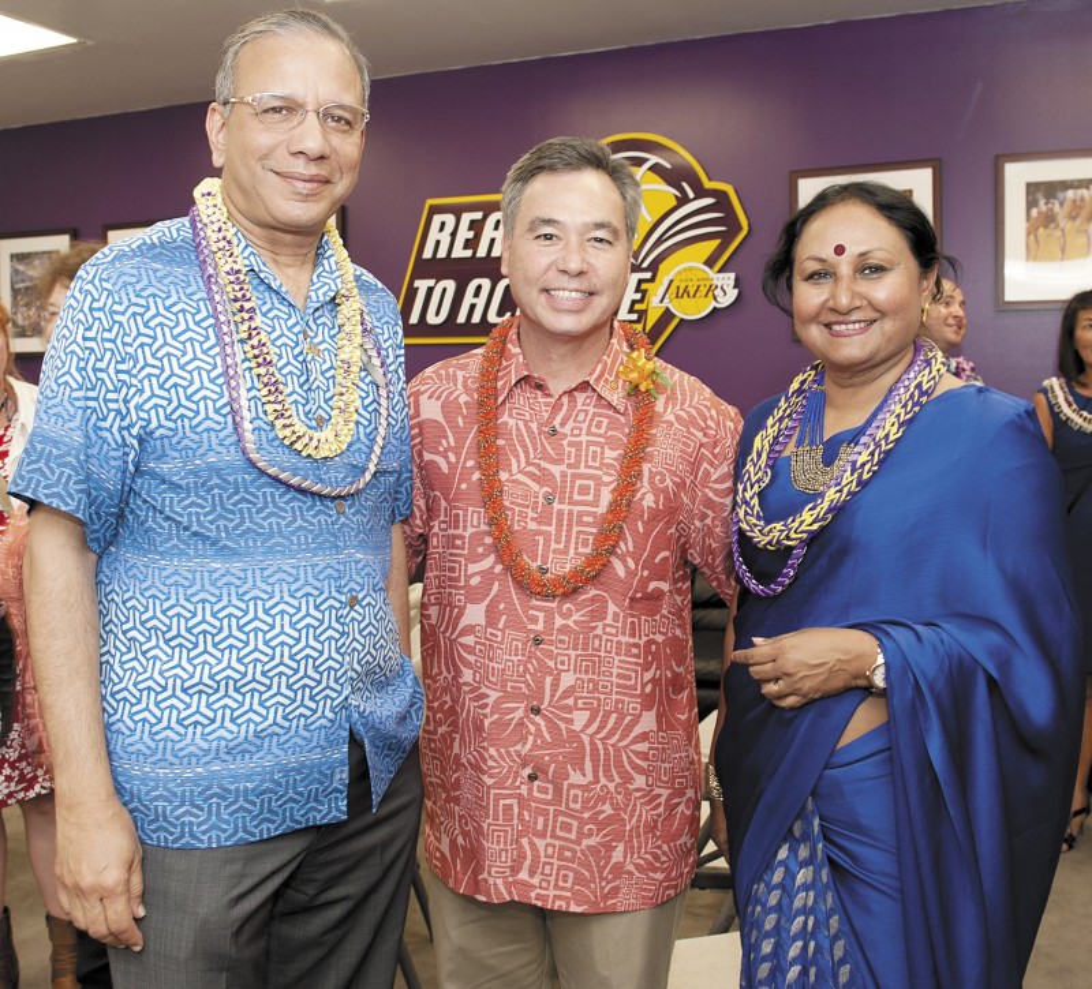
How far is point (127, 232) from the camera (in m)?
6.47
